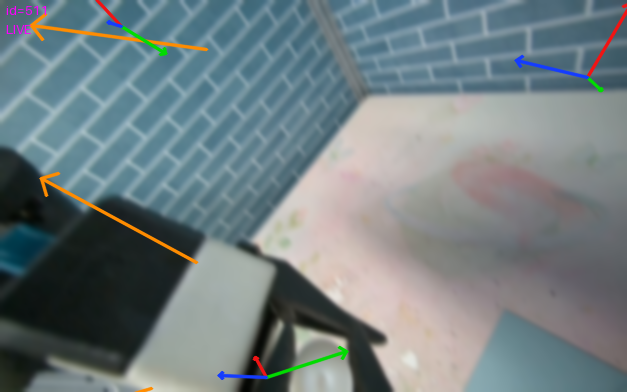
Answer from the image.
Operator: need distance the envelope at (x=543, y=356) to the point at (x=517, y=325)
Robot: 31 mm.
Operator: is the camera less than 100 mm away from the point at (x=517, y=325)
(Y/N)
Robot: N.
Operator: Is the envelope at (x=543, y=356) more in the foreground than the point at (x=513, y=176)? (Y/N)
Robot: Y.
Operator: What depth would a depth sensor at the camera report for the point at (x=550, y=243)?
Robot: 271 mm.
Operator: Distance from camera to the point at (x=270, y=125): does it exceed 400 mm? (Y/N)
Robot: Y.
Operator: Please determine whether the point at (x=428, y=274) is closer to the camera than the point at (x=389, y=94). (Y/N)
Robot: Y.
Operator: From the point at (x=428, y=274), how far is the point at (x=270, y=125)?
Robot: 534 mm.
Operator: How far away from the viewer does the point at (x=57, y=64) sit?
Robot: 400 mm.
